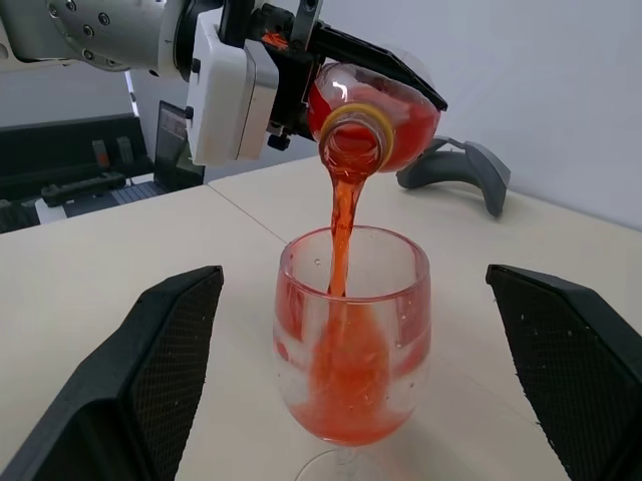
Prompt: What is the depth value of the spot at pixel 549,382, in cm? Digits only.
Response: 7.6

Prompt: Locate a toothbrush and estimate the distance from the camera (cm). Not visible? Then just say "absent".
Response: absent

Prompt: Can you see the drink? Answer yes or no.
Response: Yes.

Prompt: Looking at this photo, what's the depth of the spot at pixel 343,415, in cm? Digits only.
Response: 16.1

